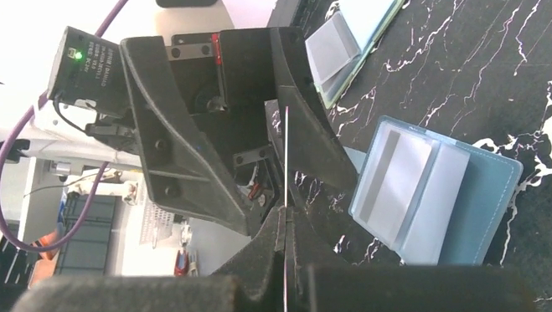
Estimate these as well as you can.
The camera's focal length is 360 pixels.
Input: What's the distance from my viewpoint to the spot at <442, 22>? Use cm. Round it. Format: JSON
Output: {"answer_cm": 30}
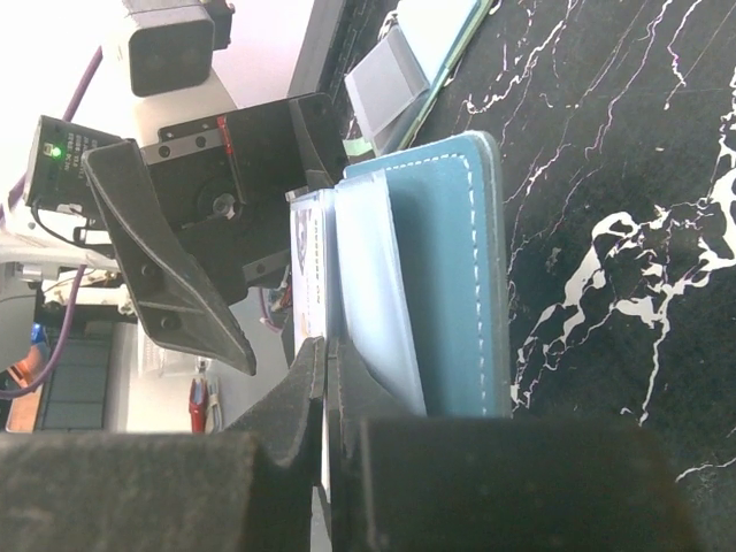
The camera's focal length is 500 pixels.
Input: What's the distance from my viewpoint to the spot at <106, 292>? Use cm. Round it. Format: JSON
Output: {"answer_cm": 145}
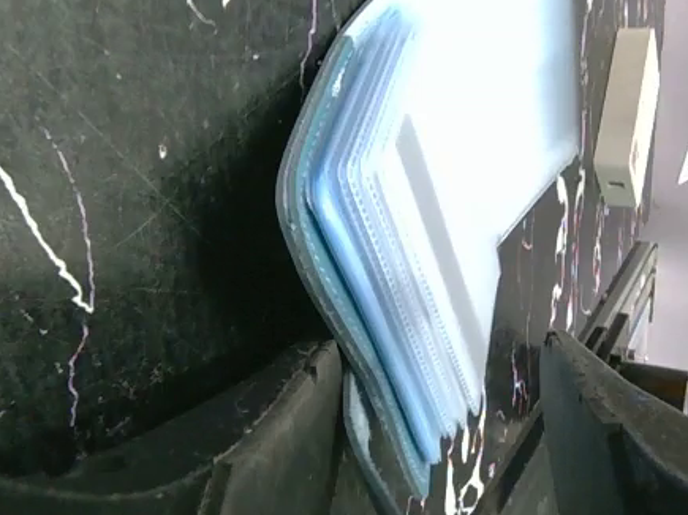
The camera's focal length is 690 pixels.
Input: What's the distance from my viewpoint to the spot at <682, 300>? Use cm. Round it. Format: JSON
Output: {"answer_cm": 72}
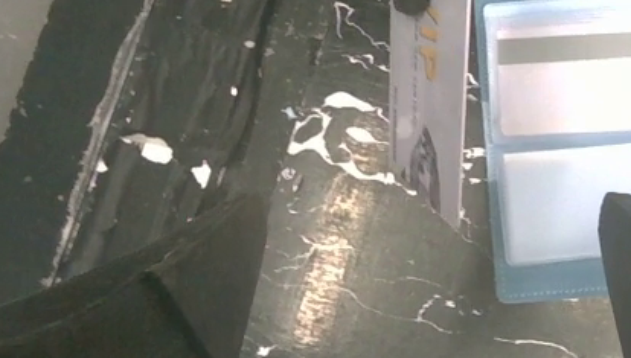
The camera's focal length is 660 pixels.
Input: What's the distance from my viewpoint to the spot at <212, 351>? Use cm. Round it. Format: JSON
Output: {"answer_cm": 11}
